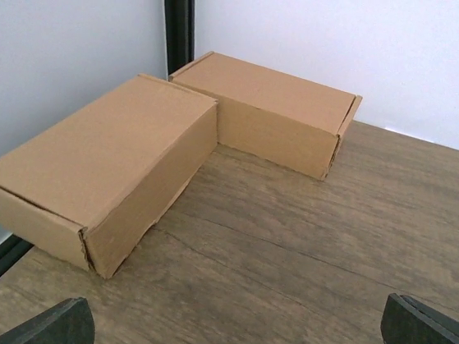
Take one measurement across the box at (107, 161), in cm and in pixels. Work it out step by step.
Physical size ≈ 10.8 cm
Edge pixels: (60, 122), (165, 210)
Size in pixels = √((165 - 60)² + (210 - 122)²) = 137 px
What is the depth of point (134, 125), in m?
0.26
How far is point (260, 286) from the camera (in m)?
0.23
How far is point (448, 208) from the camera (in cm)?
30.9
